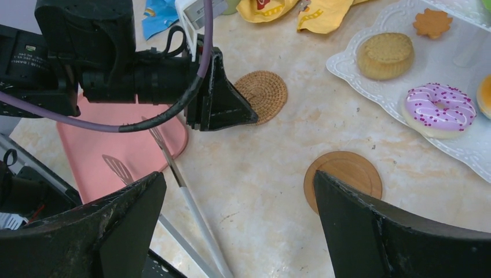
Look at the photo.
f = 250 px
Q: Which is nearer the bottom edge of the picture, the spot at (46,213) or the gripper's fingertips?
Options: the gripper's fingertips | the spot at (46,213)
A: the spot at (46,213)
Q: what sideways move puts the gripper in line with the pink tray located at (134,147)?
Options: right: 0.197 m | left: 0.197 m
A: left: 0.197 m
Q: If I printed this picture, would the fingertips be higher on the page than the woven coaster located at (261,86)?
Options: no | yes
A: no
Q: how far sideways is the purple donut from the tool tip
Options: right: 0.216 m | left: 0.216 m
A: right: 0.216 m
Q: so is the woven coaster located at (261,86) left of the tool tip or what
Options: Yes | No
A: No
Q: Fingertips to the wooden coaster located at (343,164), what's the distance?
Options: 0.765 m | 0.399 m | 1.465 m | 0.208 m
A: 0.208 m
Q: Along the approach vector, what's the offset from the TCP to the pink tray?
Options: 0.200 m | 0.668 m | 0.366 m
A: 0.200 m
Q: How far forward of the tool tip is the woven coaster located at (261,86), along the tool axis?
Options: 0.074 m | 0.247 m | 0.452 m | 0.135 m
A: 0.247 m
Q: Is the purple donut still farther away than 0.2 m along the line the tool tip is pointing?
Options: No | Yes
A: No
